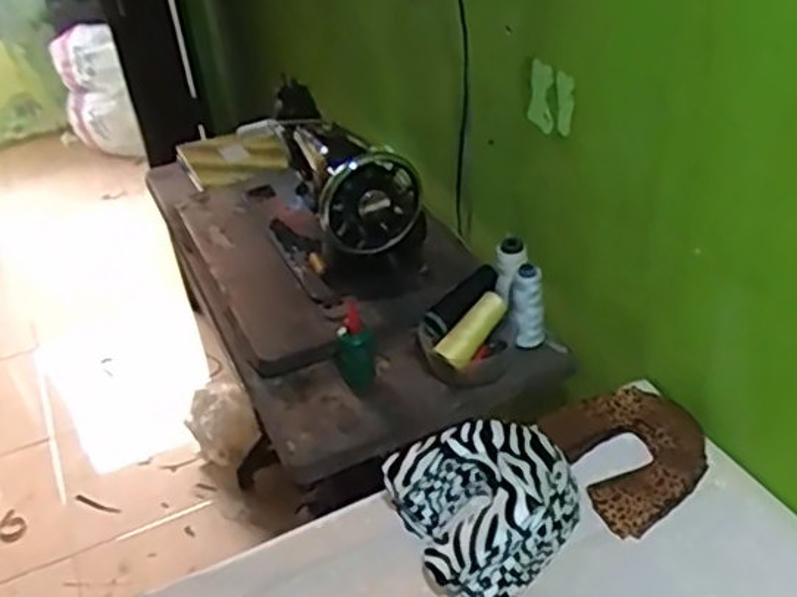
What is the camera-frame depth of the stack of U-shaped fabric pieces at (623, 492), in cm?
89.5
